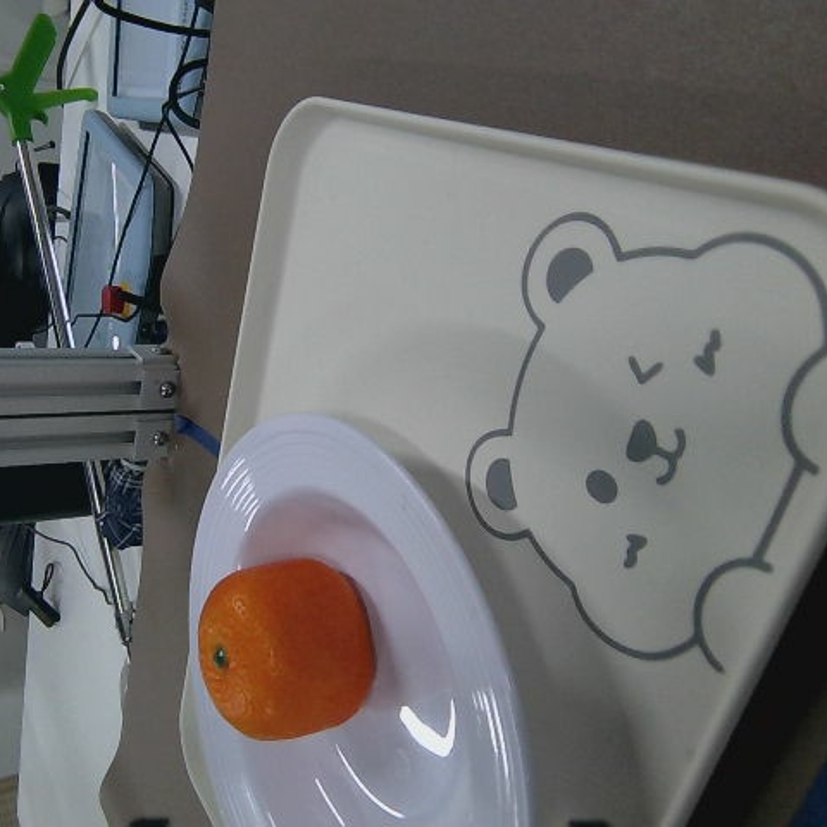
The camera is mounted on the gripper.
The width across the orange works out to 6.9 cm.
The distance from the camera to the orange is 29.9 cm.
